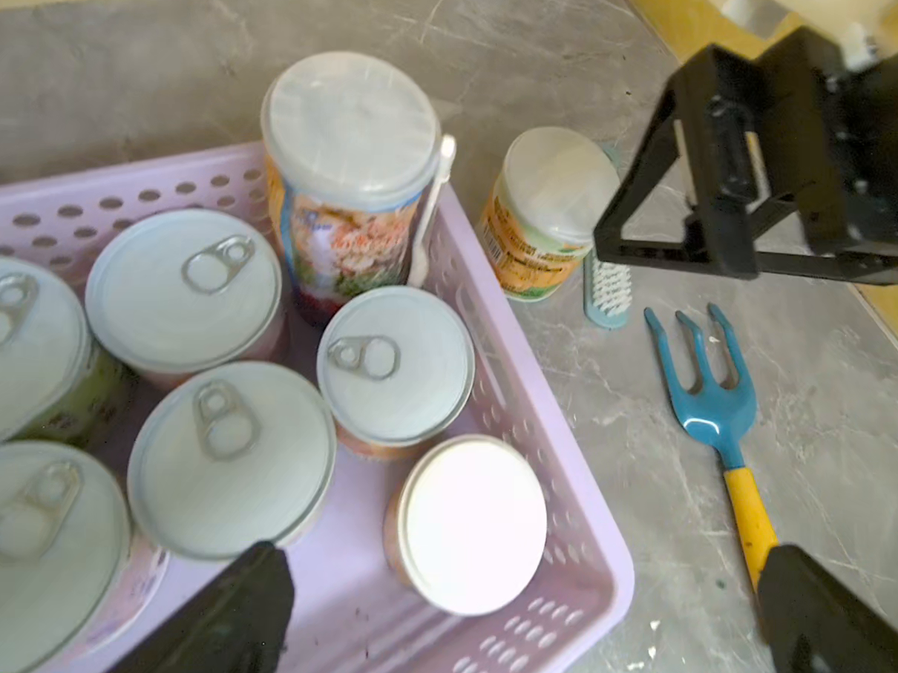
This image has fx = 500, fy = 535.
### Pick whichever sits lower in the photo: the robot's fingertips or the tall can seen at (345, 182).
The robot's fingertips

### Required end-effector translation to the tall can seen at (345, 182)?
Left 62 mm, then up 40 mm, then forward 114 mm

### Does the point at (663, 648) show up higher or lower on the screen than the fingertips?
Lower

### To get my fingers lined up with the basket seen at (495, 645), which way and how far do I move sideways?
Left 10 mm

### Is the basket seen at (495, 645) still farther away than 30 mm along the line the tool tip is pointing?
Yes

